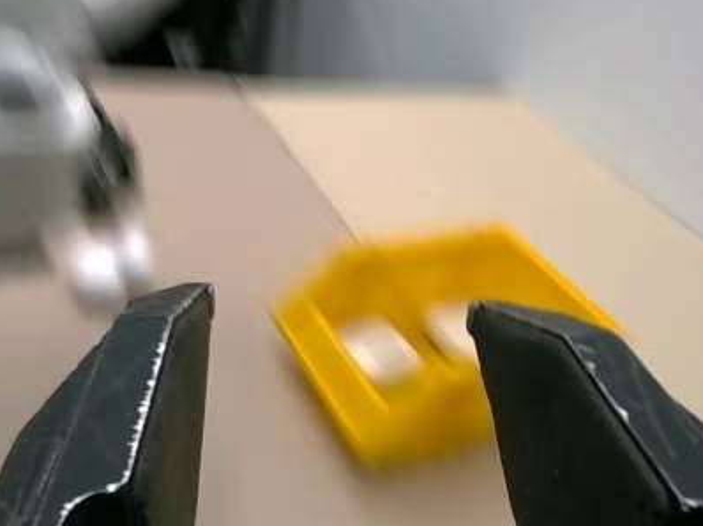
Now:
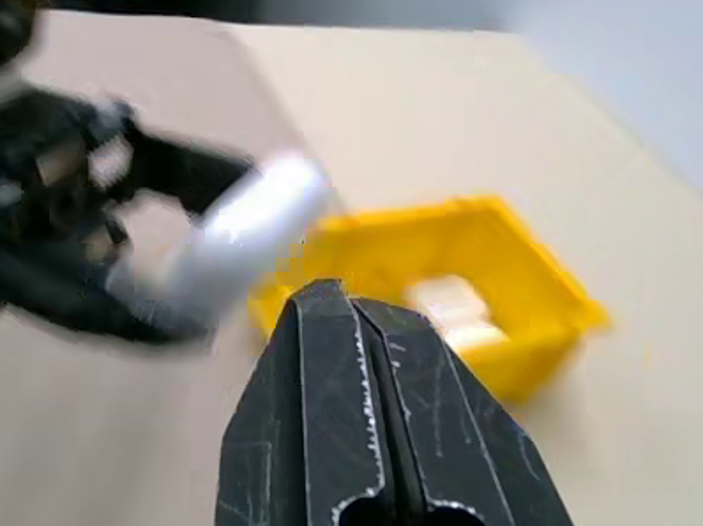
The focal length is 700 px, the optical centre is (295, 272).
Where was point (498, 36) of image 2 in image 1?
[493, 96]
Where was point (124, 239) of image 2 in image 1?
moved
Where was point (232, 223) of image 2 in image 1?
moved
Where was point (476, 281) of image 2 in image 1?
hidden
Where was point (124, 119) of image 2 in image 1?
moved
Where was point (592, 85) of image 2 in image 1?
[586, 134]
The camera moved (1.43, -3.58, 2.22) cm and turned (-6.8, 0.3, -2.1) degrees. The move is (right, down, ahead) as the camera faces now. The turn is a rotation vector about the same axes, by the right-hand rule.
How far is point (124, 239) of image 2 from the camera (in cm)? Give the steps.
Same point in image 1: it moved, so can't triangulate
Depth by eye ≈ 25.4 cm
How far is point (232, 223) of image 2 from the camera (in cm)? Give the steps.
Same point in image 1: it moved, so can't triangulate
Depth by eye ≈ 20.1 cm
